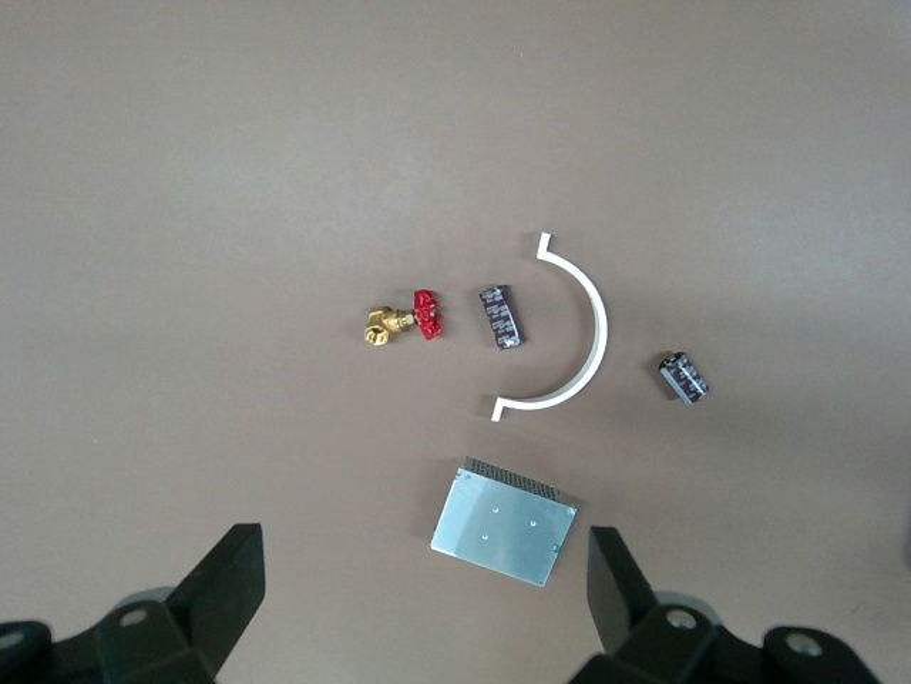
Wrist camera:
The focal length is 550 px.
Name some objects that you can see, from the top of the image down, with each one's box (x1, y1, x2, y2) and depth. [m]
1. white curved handle: [491, 232, 608, 422], 0.559 m
2. black terminal block: [480, 285, 524, 349], 0.549 m
3. brass valve: [364, 306, 416, 346], 0.558 m
4. silver metal box: [430, 459, 576, 586], 0.580 m

